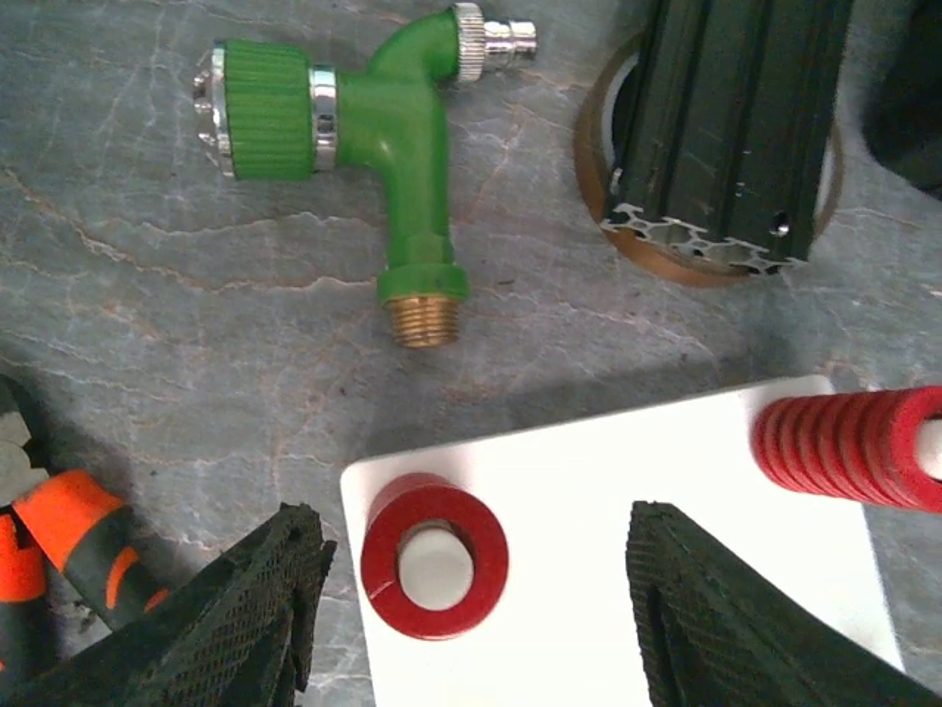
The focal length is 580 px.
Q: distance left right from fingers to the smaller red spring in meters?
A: right: 0.089
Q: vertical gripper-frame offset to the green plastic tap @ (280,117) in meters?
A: up: 0.064
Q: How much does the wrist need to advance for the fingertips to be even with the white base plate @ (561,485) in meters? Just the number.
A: 0.070
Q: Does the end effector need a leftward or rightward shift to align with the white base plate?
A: right
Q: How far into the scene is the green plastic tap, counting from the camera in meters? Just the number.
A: 0.156
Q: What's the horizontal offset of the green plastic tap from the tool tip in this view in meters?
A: left: 0.056
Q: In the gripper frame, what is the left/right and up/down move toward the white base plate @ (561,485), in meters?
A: right: 0.023, down: 0.038
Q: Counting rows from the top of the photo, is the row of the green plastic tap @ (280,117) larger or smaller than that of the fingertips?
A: smaller
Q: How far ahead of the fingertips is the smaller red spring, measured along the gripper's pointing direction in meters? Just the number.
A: 0.054
